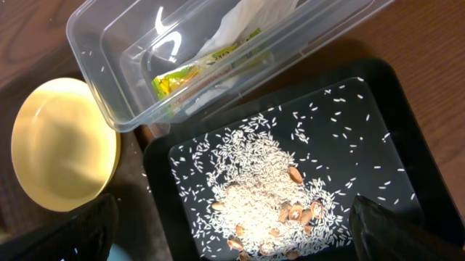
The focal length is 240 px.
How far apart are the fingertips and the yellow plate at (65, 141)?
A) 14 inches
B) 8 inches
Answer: A) 14 inches
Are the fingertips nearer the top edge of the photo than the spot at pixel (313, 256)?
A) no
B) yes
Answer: B) yes
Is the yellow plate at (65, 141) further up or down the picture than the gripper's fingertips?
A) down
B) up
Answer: B) up
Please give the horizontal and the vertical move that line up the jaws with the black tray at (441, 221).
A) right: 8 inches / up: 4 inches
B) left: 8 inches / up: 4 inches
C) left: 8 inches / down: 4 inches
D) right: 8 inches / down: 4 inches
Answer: D) right: 8 inches / down: 4 inches
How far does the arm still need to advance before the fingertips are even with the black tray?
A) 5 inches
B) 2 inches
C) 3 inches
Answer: C) 3 inches
